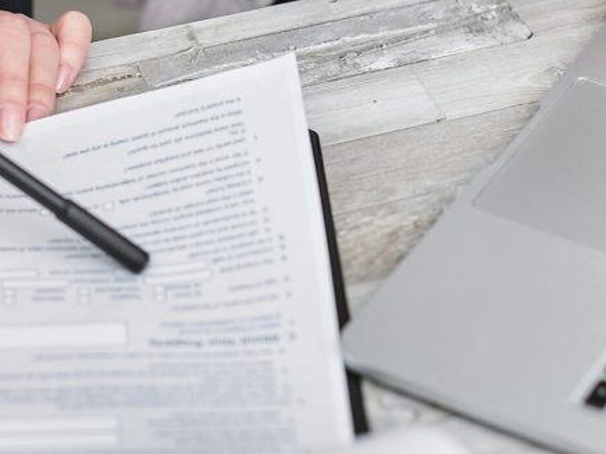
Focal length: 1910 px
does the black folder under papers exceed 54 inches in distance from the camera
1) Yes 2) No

2)

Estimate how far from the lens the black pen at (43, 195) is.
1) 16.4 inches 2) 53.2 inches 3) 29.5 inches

3)

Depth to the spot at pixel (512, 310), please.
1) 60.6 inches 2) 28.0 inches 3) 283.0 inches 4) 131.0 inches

2)

